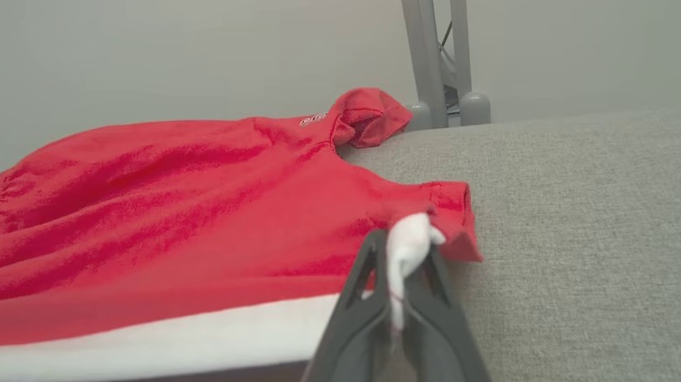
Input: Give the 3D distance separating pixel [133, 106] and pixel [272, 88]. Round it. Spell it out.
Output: Twenty-one centimetres.
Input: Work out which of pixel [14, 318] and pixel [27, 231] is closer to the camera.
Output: Pixel [14, 318].
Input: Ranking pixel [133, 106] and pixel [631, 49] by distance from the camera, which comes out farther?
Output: Pixel [133, 106].
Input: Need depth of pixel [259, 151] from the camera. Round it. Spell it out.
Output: Twenty-nine centimetres.
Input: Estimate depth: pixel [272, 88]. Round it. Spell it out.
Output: Fifty-nine centimetres.
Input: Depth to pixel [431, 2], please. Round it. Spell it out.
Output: Forty-nine centimetres.
